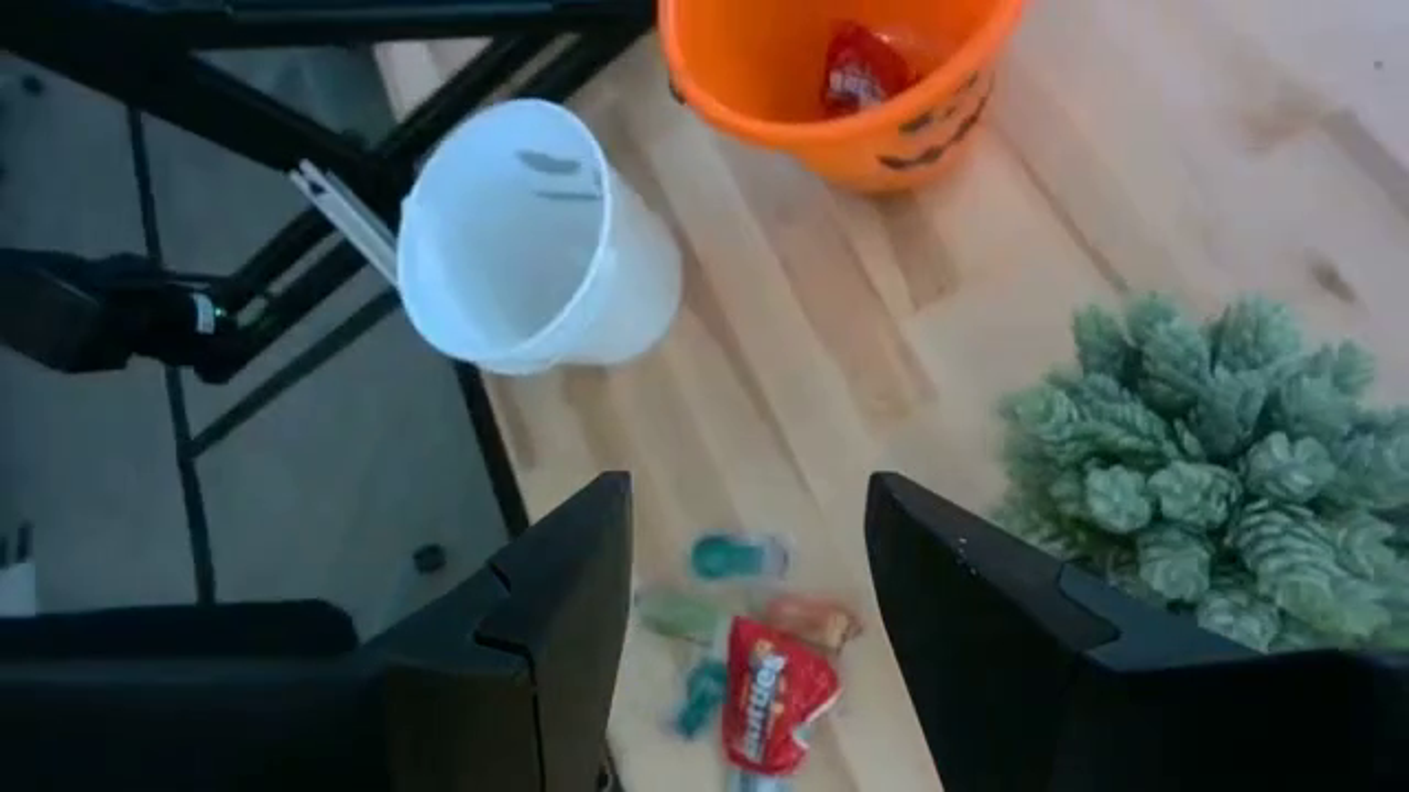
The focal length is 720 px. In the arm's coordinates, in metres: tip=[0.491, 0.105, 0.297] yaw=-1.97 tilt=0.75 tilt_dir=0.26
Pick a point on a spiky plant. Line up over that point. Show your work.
Spiky plant: at (1233, 443)
Where the gripper would land: (1014, 536)
Error right in the image ~ 0.082 m
Error up in the image ~ 0.027 m
Image right, in the arm's axes = (cos(yaw), sin(yaw)) = (cos(-1.97), sin(-1.97)) = (-0.389, -0.921)
Image up, in the arm's axes = (-sin(yaw), cos(yaw)) = (0.921, -0.389)
Move = error right * image right + error up * image up = 0.082 * (-0.389, -0.921) + 0.027 * (0.921, -0.389) = (-0.007, -0.086) m
Target = tip + move = (0.491, 0.105) + (-0.007, -0.086) = (0.484, 0.019) m
Distance to move = sqrt((-0.007)**2 + (-0.086)**2) = 0.086 m
Lined up before the move (within 0.02 m)? 0.086 >= 0.02, so no
